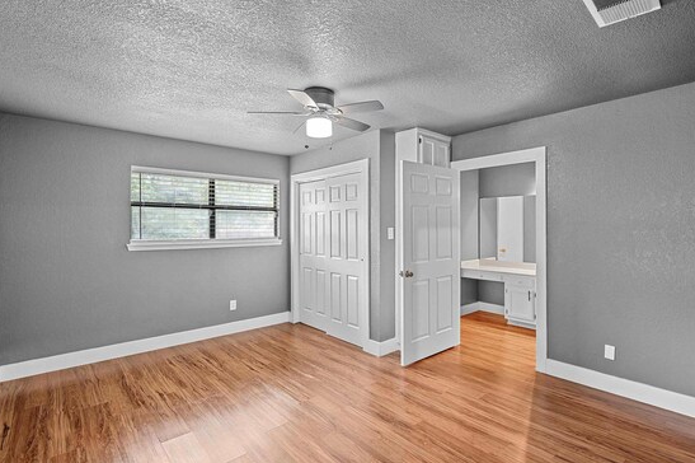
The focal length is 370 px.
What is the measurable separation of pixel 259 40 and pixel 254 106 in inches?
47.7

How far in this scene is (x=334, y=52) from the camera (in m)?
2.29

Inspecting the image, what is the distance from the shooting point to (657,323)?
281 cm

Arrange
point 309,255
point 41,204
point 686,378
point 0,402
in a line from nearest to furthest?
point 686,378 < point 0,402 < point 41,204 < point 309,255

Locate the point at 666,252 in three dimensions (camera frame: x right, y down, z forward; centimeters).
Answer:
(254, 17, 276)

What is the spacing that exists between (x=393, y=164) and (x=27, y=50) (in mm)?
3176

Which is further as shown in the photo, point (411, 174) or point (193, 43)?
point (411, 174)

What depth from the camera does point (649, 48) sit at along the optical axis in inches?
83.8

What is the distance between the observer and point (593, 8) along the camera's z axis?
1.73 m

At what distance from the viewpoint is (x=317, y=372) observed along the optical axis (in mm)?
3695

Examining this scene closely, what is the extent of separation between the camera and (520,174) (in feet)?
17.9

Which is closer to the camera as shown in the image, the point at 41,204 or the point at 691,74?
the point at 691,74

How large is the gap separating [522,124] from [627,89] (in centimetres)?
98

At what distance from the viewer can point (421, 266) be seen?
389 cm

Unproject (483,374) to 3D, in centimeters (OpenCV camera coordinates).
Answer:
(133, 139, 350)

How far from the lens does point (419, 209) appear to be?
3863 mm

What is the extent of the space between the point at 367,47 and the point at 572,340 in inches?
122

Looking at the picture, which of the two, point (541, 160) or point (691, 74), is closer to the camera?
point (691, 74)

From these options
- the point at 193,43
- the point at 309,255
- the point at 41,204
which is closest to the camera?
the point at 193,43

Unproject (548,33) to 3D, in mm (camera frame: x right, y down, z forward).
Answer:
(1148, -1129, 2012)

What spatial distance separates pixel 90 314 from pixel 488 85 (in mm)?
4533

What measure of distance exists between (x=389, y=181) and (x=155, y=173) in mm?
2785

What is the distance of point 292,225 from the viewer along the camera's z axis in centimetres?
556
